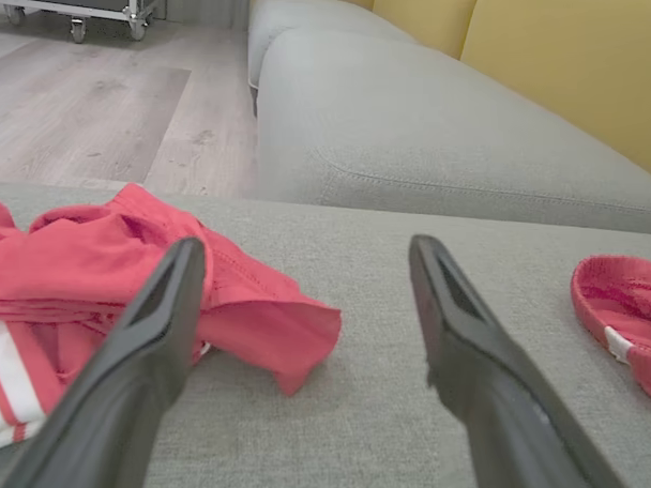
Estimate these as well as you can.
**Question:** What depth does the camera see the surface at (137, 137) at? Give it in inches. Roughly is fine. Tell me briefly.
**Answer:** Close to 57in.

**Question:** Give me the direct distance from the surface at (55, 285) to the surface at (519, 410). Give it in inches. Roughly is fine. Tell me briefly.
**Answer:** Estimated: 7in.

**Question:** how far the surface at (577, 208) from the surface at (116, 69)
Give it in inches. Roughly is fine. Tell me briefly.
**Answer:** 74in or so.

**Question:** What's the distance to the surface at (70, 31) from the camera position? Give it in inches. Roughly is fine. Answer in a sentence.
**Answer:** The camera is 96in from the surface at (70, 31).

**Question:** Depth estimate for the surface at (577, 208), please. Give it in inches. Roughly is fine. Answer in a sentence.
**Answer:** I'd say 27in.

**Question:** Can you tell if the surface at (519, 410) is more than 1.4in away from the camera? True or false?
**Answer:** true

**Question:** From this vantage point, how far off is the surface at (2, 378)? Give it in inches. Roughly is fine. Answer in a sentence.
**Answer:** Its depth is about 7in.

